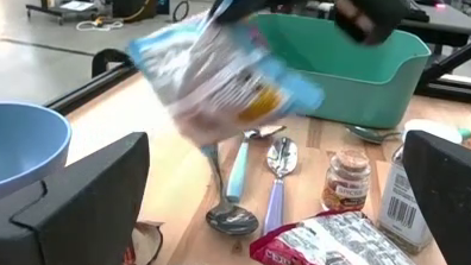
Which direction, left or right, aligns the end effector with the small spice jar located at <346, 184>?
Right.
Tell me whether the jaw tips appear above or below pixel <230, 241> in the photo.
Above.
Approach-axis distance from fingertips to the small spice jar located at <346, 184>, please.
208 mm.
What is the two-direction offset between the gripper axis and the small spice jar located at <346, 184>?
86 mm right / 159 mm down.
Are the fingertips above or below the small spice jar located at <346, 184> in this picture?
Above.
